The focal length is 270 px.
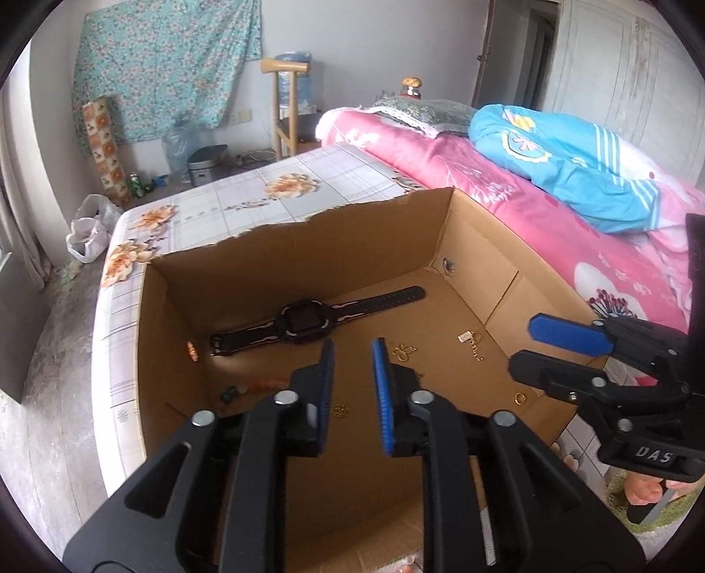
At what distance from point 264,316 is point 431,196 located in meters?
0.204

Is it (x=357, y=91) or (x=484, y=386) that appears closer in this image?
(x=484, y=386)

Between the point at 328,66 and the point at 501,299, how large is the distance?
208.0 centimetres

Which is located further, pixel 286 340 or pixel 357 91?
pixel 357 91

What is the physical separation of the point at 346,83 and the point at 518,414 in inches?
88.30

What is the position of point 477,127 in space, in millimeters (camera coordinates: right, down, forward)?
(357, -446, 637)

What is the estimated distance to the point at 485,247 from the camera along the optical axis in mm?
244

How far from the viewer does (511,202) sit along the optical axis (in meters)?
0.414

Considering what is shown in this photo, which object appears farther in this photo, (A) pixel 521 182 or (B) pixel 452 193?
(A) pixel 521 182

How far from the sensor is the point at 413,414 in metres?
0.073

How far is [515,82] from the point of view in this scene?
2195 mm

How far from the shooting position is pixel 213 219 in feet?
1.283

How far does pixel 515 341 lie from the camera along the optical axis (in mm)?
233

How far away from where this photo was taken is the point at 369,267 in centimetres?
28.2

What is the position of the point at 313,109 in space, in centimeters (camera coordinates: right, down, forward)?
(-28.1, -115.4, 154.6)

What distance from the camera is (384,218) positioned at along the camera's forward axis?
244mm

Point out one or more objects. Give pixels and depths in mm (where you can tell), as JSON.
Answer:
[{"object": "gold ring", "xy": [520, 398]}, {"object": "gold chain clasp", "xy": [469, 341]}, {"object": "black watch", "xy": [304, 319], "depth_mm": 253}, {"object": "open cardboard box", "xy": [484, 246], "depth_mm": 244}]

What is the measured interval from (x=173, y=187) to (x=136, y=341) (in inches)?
69.81
